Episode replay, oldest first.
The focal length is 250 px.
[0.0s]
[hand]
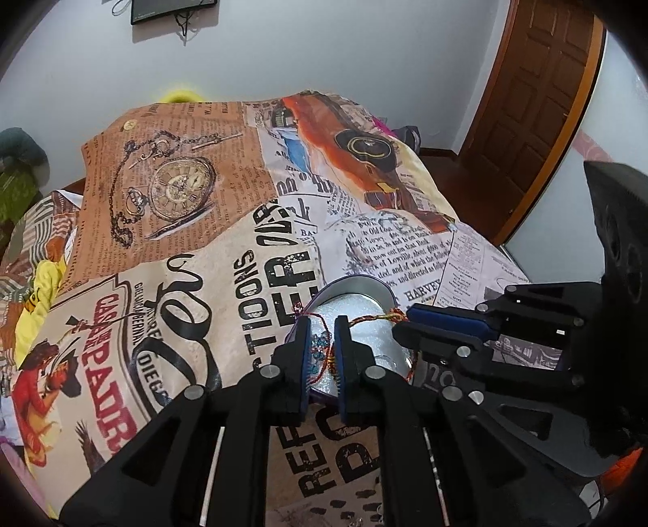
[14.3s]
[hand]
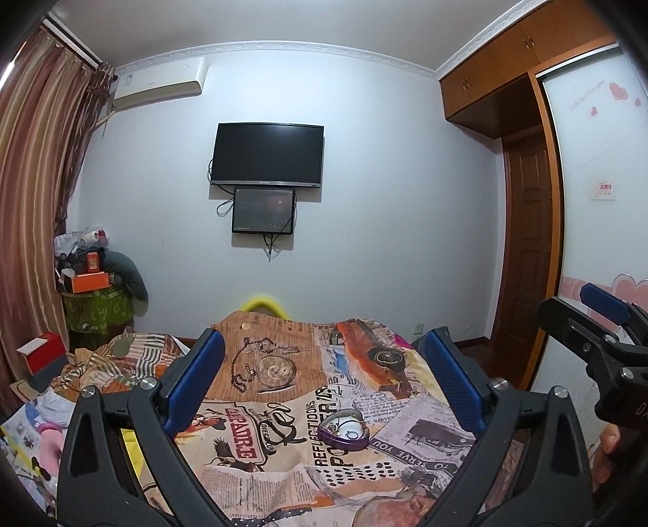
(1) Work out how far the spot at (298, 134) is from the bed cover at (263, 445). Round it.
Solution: approx. 1.64 metres
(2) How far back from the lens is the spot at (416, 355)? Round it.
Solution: approx. 0.89 metres
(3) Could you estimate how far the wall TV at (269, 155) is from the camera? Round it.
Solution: approx. 1.48 metres
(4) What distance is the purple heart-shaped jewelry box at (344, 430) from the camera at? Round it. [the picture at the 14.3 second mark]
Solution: approx. 0.40 metres
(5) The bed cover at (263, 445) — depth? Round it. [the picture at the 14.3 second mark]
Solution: approx. 0.38 metres
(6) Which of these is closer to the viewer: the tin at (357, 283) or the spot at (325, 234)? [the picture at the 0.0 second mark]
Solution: the tin at (357, 283)
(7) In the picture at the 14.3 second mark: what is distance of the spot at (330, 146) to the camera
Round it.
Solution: approx. 1.60 metres
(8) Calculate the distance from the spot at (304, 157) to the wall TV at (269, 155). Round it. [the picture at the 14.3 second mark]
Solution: approx. 0.23 metres
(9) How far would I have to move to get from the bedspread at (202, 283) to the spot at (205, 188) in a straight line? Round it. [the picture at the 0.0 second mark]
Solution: approx. 0.21 metres
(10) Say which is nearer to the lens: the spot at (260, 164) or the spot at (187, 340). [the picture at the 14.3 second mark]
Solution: the spot at (187, 340)
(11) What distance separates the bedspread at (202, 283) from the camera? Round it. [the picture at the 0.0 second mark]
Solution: approx. 0.23 metres
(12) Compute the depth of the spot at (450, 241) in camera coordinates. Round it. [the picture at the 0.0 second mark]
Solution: approx. 0.27 metres
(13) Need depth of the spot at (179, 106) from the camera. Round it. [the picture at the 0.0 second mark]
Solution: approx. 0.46 metres
